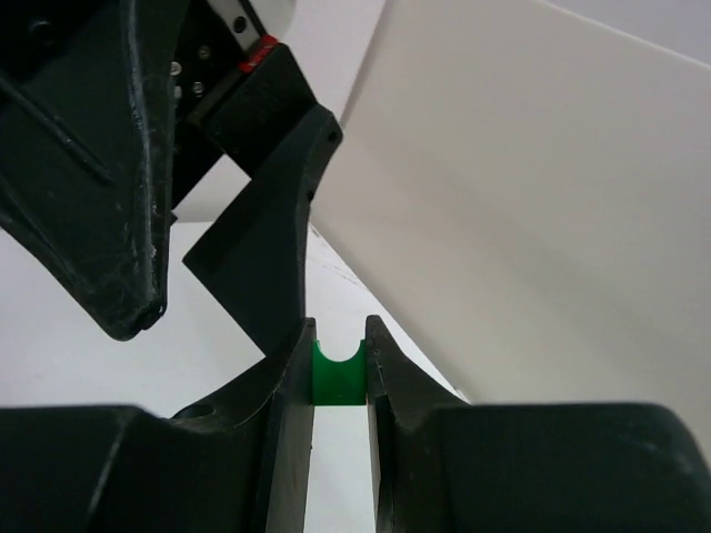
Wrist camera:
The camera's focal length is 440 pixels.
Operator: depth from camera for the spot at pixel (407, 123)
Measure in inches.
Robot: 31.1 in
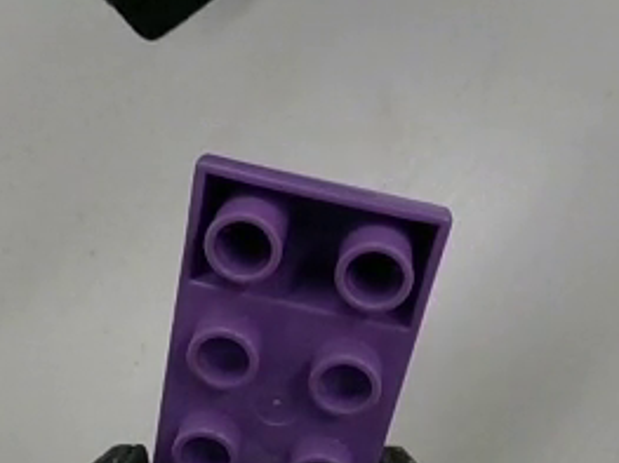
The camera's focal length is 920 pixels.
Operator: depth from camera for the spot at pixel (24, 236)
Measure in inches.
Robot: 16.2 in
